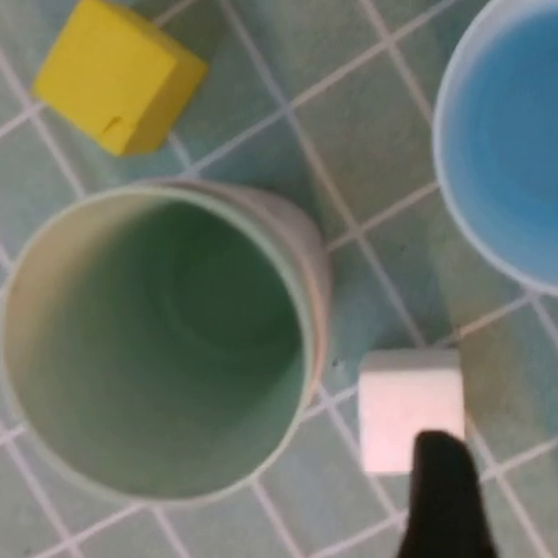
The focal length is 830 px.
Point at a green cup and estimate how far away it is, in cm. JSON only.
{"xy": [163, 334], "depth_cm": 27.9}
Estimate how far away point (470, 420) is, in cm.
28.8
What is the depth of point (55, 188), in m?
0.303
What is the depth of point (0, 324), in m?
0.202
